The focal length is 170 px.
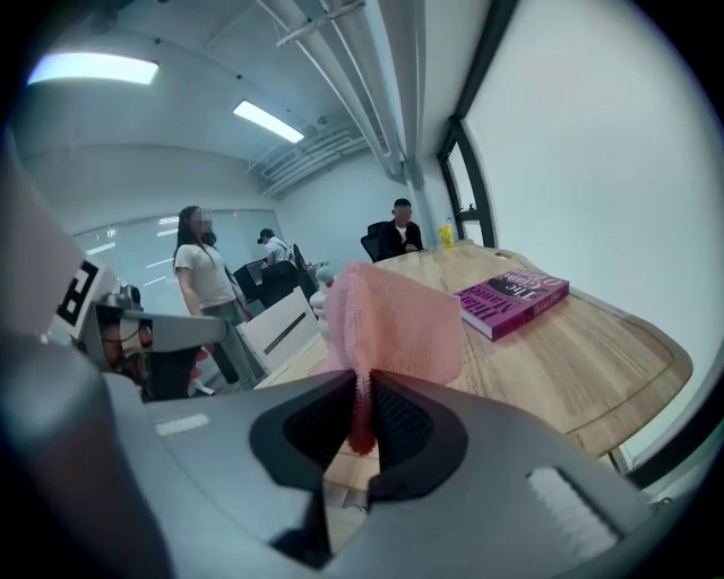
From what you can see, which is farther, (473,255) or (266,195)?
(266,195)

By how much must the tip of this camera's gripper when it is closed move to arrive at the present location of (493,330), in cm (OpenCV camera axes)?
(21.6, 2.0, 12.8)

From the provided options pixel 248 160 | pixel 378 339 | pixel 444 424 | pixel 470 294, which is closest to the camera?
pixel 444 424

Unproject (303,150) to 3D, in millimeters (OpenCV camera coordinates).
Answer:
(-1204, -2653, 2721)

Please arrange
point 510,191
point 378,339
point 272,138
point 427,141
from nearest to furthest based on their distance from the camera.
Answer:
point 378,339
point 510,191
point 427,141
point 272,138

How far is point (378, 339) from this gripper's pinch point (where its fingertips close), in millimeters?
24

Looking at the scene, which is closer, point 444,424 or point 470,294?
point 444,424

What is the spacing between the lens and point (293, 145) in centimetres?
252.3

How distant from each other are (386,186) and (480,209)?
2360 mm

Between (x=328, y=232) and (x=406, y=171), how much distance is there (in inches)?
80.92

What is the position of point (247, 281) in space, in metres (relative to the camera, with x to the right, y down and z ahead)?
(-1.723, -0.072, 2.201)

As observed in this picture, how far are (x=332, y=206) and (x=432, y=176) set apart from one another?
7.369ft

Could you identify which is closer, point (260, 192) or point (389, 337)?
point (389, 337)

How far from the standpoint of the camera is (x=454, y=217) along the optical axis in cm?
205.8

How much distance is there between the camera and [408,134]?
1.576 meters

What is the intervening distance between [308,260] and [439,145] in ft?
11.459

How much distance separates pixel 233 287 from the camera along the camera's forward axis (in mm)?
999

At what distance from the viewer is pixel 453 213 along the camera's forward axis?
6.695 ft

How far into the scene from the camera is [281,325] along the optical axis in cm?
59.0

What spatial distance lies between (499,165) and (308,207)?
3.703 m

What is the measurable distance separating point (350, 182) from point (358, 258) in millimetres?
1635

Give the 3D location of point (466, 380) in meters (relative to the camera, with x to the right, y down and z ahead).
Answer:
(0.140, 0.131, 0.197)

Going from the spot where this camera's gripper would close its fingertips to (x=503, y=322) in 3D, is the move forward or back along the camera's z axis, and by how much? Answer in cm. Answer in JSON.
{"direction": "forward", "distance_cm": 12.6}

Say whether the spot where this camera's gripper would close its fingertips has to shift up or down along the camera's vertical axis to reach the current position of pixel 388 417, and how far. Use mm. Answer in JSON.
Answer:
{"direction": "down", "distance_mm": 18}

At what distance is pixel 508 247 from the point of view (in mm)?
1081

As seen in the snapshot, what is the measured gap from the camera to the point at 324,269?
213 millimetres

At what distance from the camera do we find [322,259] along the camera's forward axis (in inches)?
154.94
